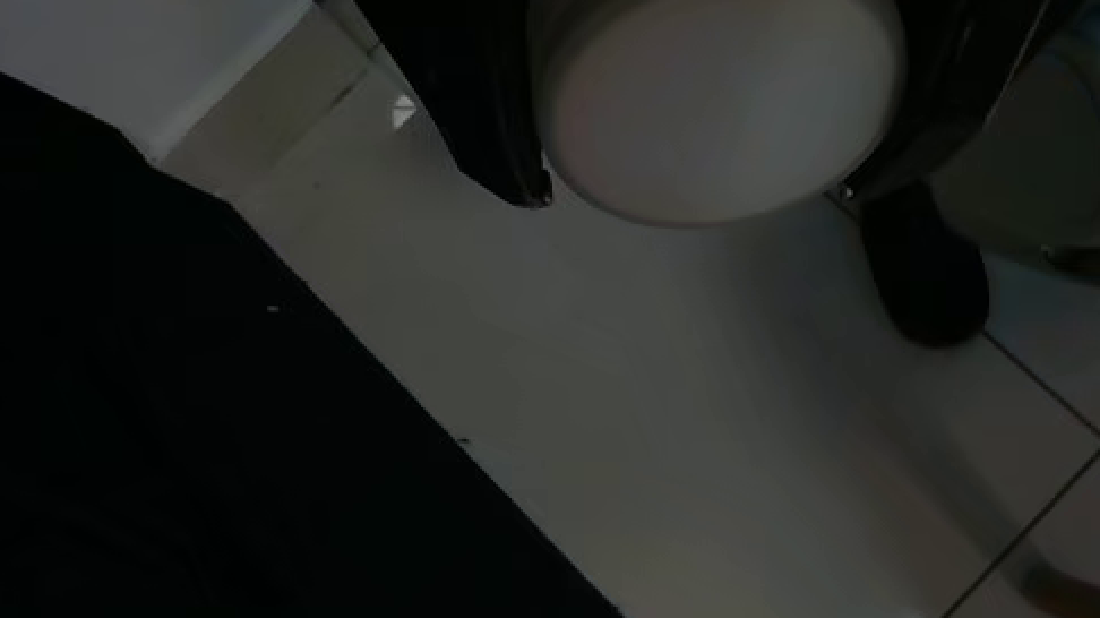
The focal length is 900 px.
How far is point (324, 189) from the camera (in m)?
0.661
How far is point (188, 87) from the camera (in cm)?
54.0
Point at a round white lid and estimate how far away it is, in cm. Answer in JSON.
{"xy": [711, 57], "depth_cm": 7.2}
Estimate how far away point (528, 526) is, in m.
0.604
